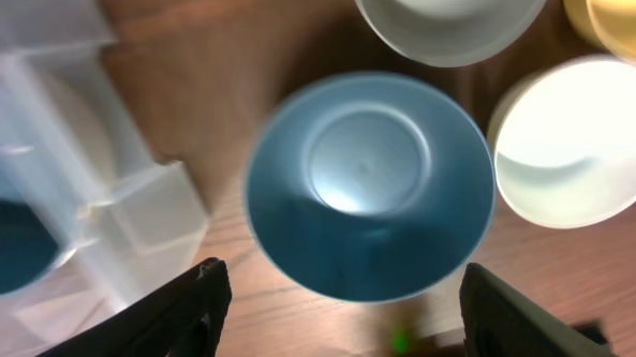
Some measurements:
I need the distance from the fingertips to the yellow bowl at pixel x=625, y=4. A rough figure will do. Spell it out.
thirty centimetres
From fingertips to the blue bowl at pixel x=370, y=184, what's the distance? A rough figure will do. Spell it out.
twenty-one centimetres
